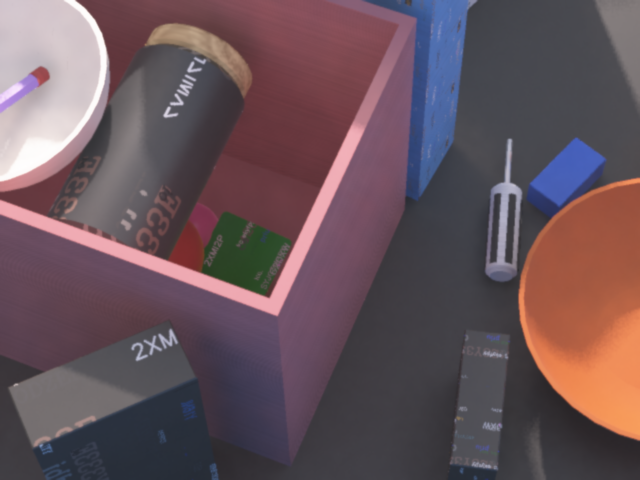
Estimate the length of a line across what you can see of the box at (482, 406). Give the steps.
Real span ≈ 2.8 cm
Endpoints: (455, 404), (502, 409)
Span in the image = √((502 − 455)² + (409 − 404)²) = 47 px
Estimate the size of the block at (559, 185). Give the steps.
Real span ≈ 5.5 cm
Endpoints: (537, 207), (594, 151)
Span in the image = √((594 − 537)² + (207 − 151)²) = 80 px
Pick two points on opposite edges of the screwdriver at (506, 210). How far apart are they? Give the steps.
Real span ≈ 2.2 cm
Endpoints: (488, 209), (521, 211)
Span in the image = √((521 − 488)² + (211 − 209)²) = 33 px
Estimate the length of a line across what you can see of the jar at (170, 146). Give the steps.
Real span ≈ 7.2 cm
Endpoints: (103, 112), (213, 168)
Span in the image = √((213 − 103)² + (168 − 112)²) = 123 px
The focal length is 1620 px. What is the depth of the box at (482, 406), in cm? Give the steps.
Depth = focal length × real span ÷ span in the image = 1620 × 2.8 ÷ 47 = 96.5 cm
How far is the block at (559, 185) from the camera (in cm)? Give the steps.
Depth = focal length × real span ÷ span in the image = 1620 × 5.5 ÷ 80 = 111.4 cm
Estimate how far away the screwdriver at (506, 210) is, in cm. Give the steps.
Depth = focal length × real span ÷ span in the image = 1620 × 2.2 ÷ 33 = 108.0 cm
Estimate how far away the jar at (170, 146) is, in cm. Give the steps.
Depth = focal length × real span ÷ span in the image = 1620 × 7.2 ÷ 123 = 94.8 cm
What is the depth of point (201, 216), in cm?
105.7
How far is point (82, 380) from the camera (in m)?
0.849
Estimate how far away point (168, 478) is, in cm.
94.8
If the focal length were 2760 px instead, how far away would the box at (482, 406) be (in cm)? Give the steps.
Depth = focal length × real span ÷ span in the image = 2760 × 2.8 ÷ 47 = 164.4 cm
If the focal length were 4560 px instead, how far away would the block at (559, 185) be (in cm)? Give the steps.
Depth = focal length × real span ÷ span in the image = 4560 × 5.5 ÷ 80 = 313.5 cm
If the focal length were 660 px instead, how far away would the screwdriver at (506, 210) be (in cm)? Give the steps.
Depth = focal length × real span ÷ span in the image = 660 × 2.2 ÷ 33 = 44.0 cm
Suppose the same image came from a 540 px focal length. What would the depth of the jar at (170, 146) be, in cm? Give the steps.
Depth = focal length × real span ÷ span in the image = 540 × 7.2 ÷ 123 = 31.6 cm
